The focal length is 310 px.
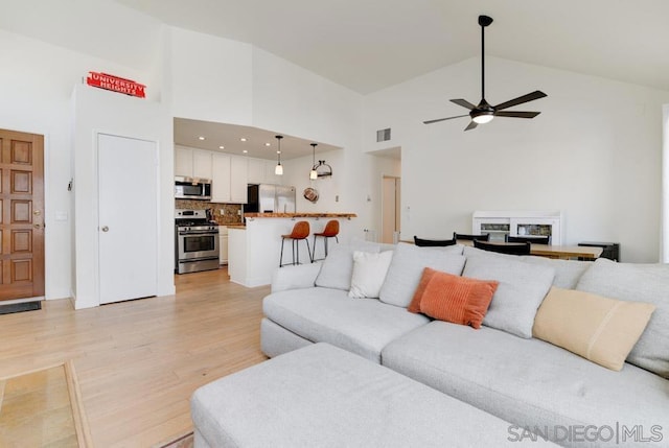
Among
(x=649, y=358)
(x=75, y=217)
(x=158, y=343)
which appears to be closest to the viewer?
(x=649, y=358)

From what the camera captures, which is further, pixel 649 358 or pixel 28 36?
pixel 28 36

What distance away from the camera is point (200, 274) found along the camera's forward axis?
5.63 meters

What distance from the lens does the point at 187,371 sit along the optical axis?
7.09 ft

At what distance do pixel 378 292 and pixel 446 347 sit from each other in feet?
2.94

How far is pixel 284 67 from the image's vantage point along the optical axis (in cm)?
514

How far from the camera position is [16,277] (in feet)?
12.5

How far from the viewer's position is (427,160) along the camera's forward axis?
5637mm

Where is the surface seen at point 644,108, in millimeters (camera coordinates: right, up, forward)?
(3753, 1405, 3775)

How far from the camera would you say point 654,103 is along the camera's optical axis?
12.2 ft

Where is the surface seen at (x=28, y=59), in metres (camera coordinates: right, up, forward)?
(-3.78, 2.04, 3.86)

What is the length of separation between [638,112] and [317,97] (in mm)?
4561

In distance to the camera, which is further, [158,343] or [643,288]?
[158,343]

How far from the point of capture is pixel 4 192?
371 cm

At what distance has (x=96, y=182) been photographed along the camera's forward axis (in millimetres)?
3641

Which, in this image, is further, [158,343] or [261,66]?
[261,66]

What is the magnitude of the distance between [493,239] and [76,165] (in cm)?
523

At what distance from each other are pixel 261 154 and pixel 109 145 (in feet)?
10.7

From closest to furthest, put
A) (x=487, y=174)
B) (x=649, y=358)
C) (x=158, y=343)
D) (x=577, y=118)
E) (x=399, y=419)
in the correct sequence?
(x=399, y=419)
(x=649, y=358)
(x=158, y=343)
(x=577, y=118)
(x=487, y=174)

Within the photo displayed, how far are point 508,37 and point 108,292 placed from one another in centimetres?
578

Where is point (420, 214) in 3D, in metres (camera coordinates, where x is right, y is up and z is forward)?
(1.59, 0.17, 5.74)

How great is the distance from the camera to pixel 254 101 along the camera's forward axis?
4.71 metres

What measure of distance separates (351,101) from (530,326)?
224 inches
